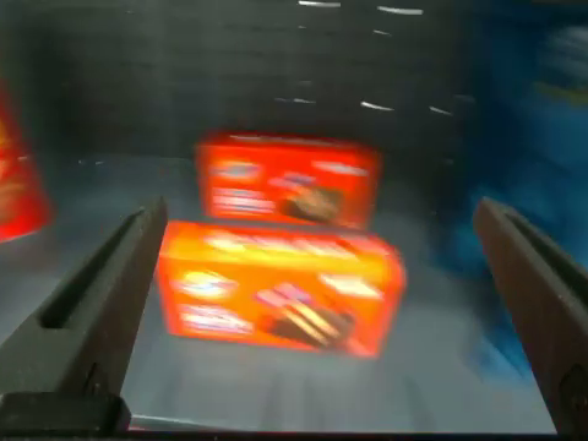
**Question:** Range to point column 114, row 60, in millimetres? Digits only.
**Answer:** 428

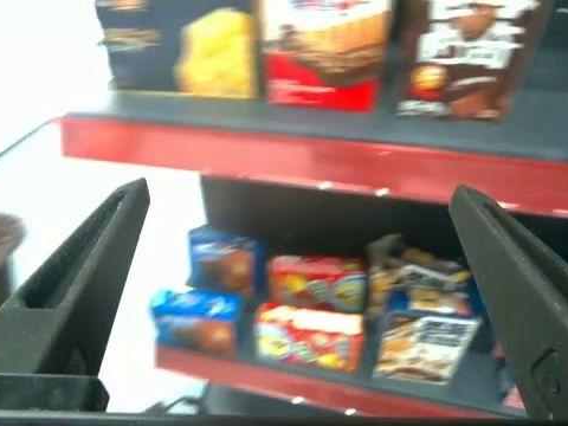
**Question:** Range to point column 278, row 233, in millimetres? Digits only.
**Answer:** 659

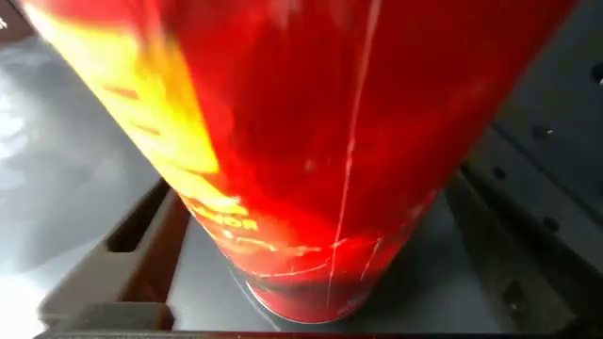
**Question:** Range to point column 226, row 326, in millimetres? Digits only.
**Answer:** 142

